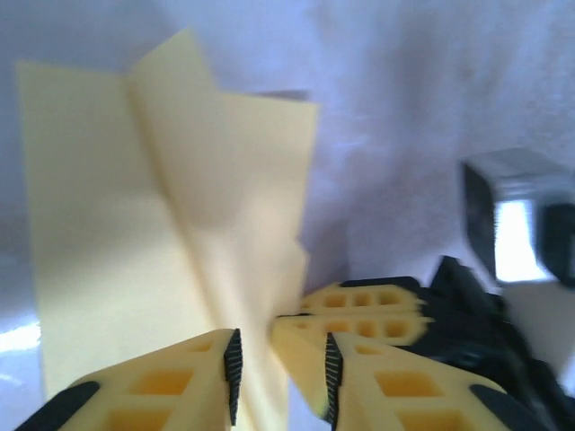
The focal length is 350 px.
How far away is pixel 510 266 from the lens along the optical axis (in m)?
0.120

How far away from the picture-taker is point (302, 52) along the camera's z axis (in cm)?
13.6

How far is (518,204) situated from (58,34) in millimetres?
139

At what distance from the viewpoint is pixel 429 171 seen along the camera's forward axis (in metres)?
0.222

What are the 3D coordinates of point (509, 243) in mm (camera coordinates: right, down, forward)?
(76, 8, 117)

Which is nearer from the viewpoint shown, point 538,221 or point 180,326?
point 538,221

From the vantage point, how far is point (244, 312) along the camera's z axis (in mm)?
149

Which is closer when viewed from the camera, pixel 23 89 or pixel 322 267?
pixel 23 89

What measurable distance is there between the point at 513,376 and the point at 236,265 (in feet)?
0.357

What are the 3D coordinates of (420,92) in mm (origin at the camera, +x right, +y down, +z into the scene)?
(77, -70, 195)

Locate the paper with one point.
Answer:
(108, 224)

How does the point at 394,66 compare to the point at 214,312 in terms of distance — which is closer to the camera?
the point at 214,312

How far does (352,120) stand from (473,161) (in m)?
0.055

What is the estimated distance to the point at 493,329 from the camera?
138 mm

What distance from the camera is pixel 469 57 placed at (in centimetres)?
21.9

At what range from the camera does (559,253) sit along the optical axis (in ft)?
0.353

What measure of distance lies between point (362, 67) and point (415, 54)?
1.72 inches

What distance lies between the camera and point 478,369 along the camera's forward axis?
0.125 meters
